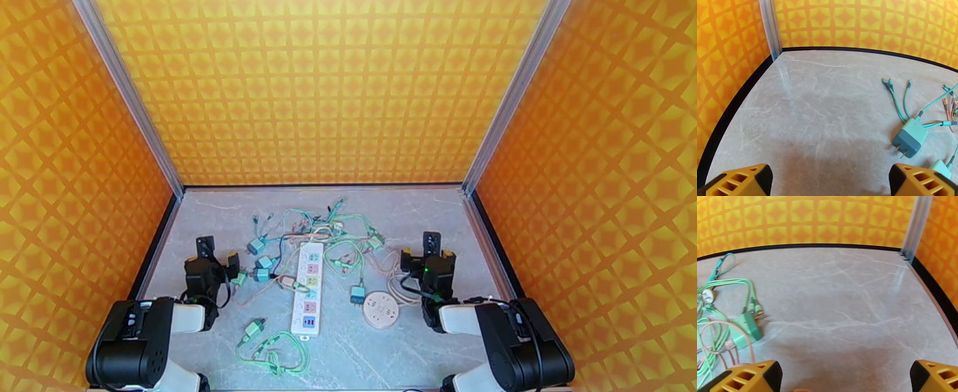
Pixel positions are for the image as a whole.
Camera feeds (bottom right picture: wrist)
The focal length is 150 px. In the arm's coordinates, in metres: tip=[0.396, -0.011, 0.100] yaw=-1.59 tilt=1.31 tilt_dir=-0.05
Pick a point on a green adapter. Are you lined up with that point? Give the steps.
Green adapter: pixel (747, 330)
Spot straight below the gripper: (837, 389)
Gap right in the picture ≈ -0.126 m
Gap up in the picture ≈ 0.052 m
Picture right, in the arm's axes = (cos(yaw), sin(yaw)) = (cos(-1.59), sin(-1.59)) = (-0.019, -1.000)
Picture up, in the arm's axes = (-sin(yaw), cos(yaw)) = (1.000, -0.019)
Move = gap right × picture right + gap up × picture up = -0.126 × (-0.019, -1.000) + 0.052 × (1.000, -0.019) = (0.054, 0.125) m
New position = tip + move = (0.396, -0.011) + (0.054, 0.125) = (0.450, 0.114) m
Distance to move = √(0.054² + 0.125²) = 0.136 m
Lined up (within 0.02 m)? 0.136 ≥ 0.02, so no
